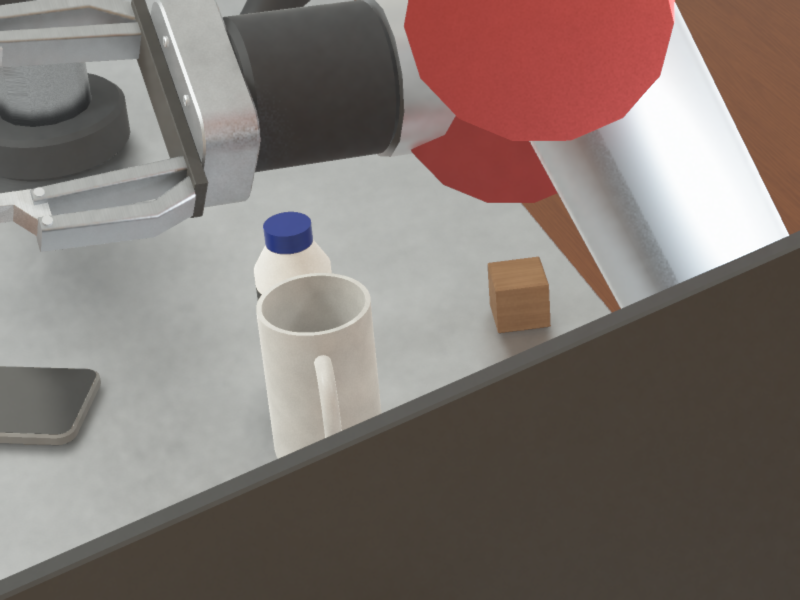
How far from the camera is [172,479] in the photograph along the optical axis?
1242 millimetres

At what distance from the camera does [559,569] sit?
0.69 metres

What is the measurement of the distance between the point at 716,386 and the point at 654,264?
5.47 inches

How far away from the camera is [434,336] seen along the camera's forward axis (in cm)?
135.0

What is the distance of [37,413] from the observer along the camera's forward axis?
1.29 meters

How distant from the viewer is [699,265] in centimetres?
82.3

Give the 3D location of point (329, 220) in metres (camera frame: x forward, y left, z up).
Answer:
(1.485, 0.050, 0.057)

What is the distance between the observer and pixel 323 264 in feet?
4.24

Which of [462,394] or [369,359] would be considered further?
[369,359]

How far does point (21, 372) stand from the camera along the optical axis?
133.5 centimetres

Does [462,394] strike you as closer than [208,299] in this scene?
Yes

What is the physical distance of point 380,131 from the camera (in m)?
0.93

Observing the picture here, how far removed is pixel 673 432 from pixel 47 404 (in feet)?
2.26

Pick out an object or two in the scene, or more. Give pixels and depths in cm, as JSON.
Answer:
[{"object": "cube", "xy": [519, 294], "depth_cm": 133.1}]

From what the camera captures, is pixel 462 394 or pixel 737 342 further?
pixel 737 342

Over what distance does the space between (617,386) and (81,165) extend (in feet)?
3.15

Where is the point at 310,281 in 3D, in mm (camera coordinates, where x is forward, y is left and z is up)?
(1234, 53, 11)

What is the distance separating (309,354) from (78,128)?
44.7cm
